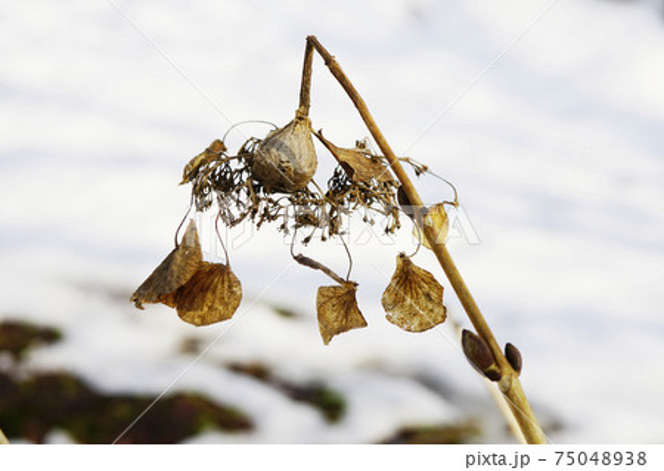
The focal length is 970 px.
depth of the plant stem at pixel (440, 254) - 23.2 cm
